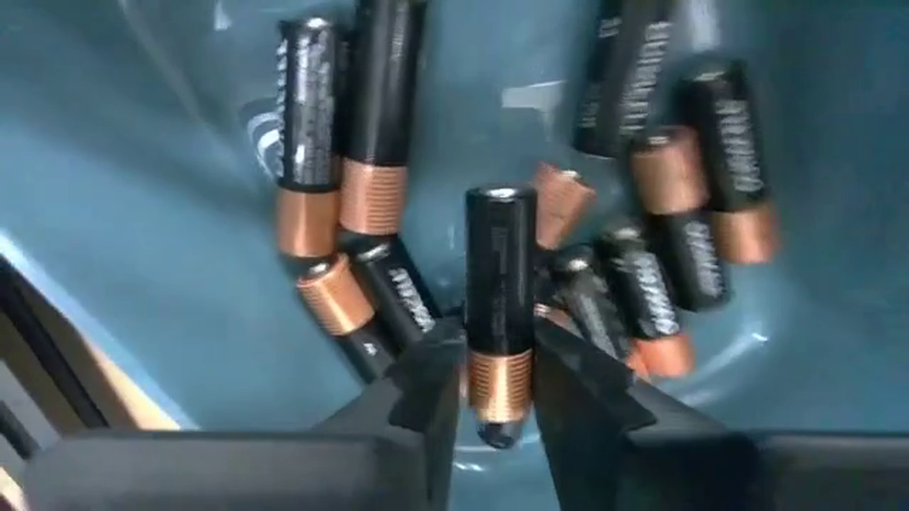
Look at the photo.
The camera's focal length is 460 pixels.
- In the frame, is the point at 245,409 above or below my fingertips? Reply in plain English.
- The point at 245,409 appears below the fingertips in the frame.
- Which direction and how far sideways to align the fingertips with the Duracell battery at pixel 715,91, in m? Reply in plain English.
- The lateral move that lines the hand up with the Duracell battery at pixel 715,91 is 0.045 meters right.
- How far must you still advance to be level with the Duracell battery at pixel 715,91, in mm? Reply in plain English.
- The remaining forward travel before the fingers are even with the Duracell battery at pixel 715,91 is 8 millimeters.
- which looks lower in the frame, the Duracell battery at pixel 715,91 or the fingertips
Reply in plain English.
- The fingertips are lower in the frame.
